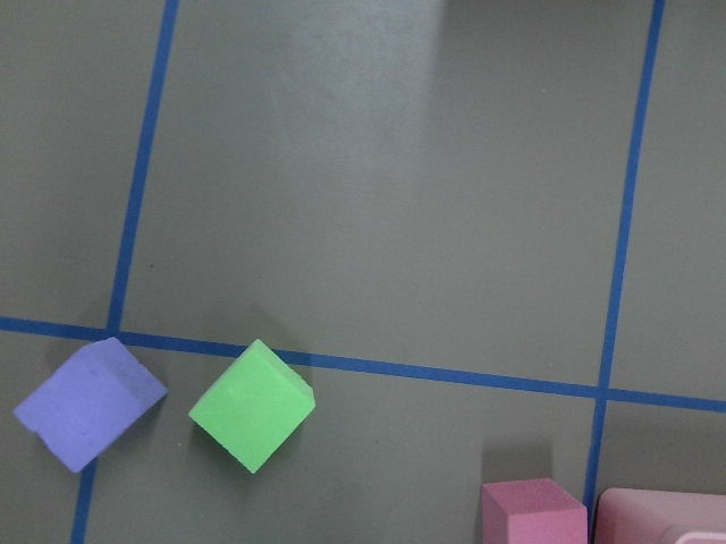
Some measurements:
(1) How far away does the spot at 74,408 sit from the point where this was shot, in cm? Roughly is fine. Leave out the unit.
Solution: 34
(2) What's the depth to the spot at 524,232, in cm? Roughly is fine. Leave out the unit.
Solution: 44
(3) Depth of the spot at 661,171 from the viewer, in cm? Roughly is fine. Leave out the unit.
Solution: 45
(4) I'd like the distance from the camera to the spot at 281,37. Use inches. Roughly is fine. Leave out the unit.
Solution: 16
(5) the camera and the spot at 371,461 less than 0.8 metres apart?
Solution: yep
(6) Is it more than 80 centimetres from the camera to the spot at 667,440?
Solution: nope
